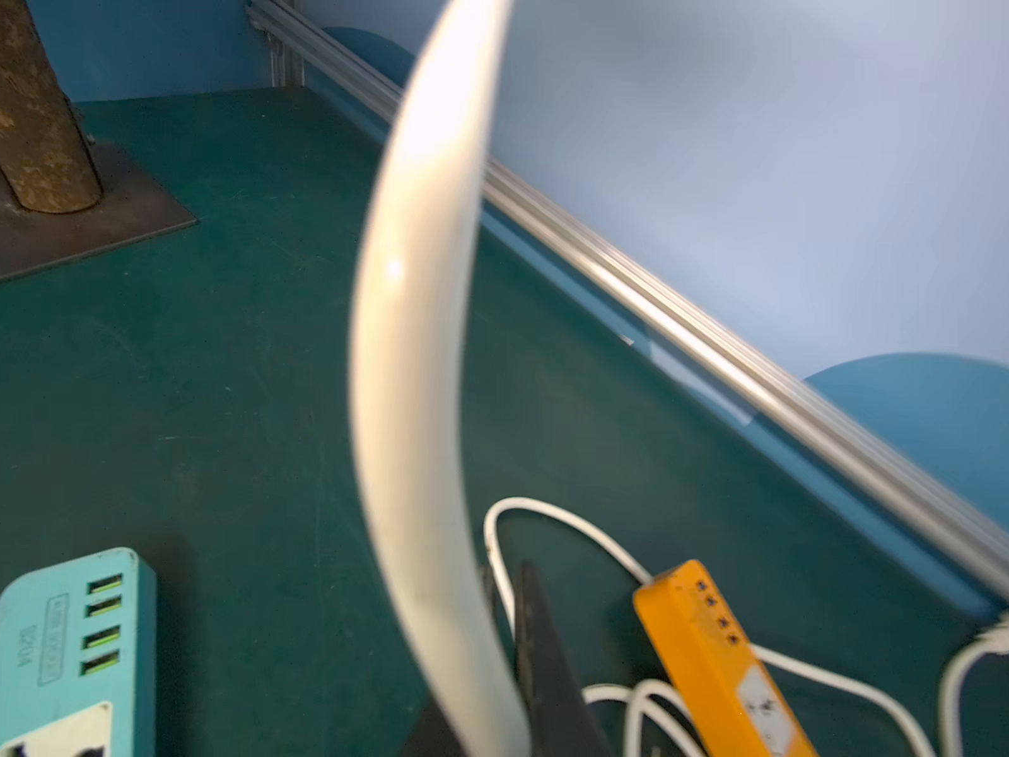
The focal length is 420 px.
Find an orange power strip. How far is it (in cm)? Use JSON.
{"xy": [745, 721], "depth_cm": 23.9}
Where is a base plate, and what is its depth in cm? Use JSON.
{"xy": [9, 240], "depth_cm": 33.3}
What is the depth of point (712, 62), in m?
0.359
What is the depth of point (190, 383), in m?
0.310
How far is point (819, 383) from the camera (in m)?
0.404
